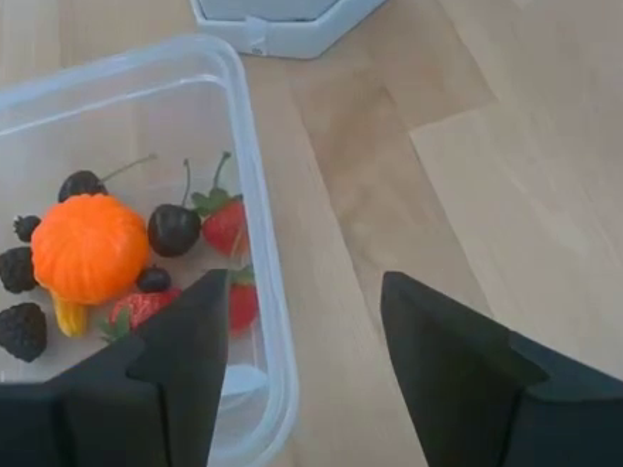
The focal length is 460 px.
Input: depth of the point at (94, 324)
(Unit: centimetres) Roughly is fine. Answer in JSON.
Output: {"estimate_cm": 21}
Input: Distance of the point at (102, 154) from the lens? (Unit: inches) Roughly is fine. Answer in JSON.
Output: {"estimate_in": 9}
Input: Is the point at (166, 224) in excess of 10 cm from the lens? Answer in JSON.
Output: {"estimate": true}
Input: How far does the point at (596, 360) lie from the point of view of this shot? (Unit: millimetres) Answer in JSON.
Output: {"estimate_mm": 186}
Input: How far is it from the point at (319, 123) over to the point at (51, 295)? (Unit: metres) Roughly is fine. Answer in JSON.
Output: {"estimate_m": 0.16}
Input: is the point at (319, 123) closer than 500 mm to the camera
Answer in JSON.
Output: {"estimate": true}
